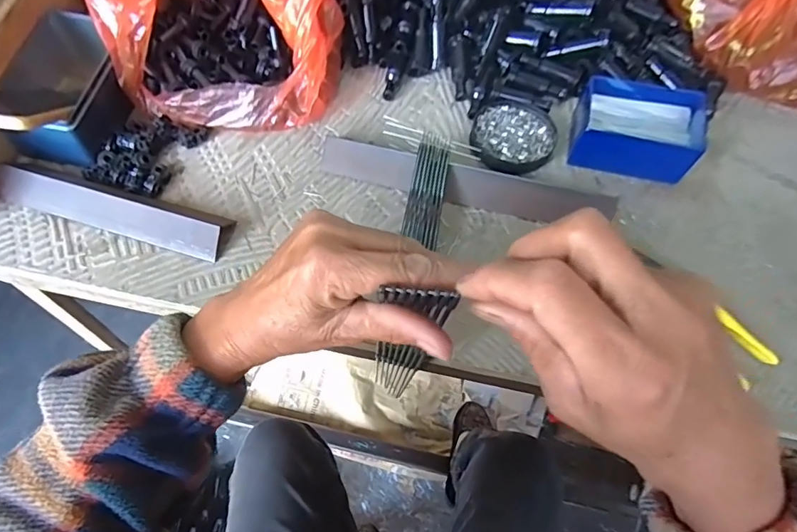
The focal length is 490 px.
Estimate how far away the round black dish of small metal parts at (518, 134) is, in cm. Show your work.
Opposite edges: (469, 138), (557, 138)
True size: about 9.1 cm
Size in pixels = 557 - 469 = 88 px
Distance from the camera = focal length * true size / size in pixels = 490 * 9.1 / 88 = 50.7 cm
